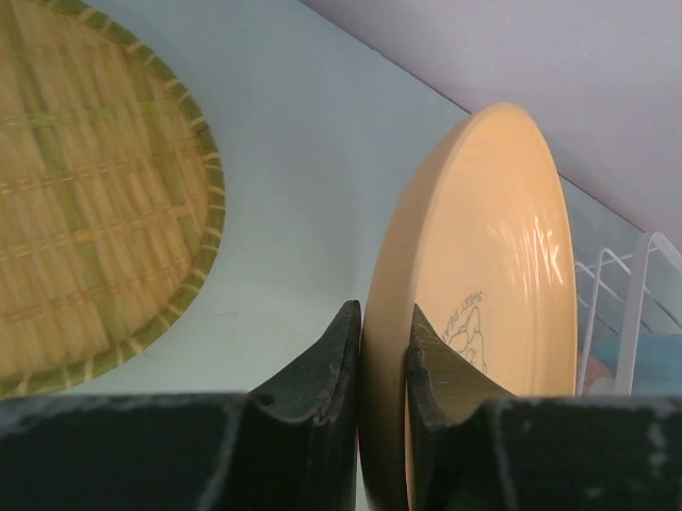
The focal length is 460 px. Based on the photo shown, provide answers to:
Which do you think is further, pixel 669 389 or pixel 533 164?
pixel 669 389

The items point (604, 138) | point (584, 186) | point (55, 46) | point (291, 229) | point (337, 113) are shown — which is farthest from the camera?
point (584, 186)

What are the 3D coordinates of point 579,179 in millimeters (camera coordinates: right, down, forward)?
(252, -81, 459)

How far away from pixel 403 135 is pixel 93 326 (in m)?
0.235

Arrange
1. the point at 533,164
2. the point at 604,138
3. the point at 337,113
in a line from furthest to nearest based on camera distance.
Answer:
the point at 604,138
the point at 337,113
the point at 533,164

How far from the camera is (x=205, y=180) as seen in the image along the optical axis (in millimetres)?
242

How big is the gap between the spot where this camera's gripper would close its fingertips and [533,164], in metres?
0.102

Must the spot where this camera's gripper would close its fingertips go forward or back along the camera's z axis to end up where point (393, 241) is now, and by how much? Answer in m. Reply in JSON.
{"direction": "back", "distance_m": 0.028}

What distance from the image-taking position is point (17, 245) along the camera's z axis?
0.681ft

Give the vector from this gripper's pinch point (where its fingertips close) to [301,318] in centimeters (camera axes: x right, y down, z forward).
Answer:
(-3.7, 2.0, 13.1)

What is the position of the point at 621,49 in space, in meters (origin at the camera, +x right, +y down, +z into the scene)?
(0.188, -0.139, 0.288)

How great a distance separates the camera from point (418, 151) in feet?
1.141

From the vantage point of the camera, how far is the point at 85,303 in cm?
21.4

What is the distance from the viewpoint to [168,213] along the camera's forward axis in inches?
9.27

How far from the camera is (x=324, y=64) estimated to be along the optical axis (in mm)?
311

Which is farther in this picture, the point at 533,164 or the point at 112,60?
the point at 112,60

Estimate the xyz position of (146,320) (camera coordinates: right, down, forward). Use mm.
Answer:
(-89, 30, 220)

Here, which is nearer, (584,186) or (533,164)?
(533,164)

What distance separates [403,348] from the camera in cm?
10.5

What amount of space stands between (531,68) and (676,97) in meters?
0.113

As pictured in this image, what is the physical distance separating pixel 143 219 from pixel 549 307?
209 millimetres

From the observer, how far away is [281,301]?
275mm

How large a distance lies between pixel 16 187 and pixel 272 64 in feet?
0.506

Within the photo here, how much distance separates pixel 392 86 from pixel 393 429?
11.59 inches

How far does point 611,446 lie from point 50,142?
0.813 ft

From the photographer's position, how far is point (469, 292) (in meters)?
0.197

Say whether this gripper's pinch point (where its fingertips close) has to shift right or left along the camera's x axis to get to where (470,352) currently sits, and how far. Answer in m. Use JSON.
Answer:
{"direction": "right", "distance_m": 0.046}
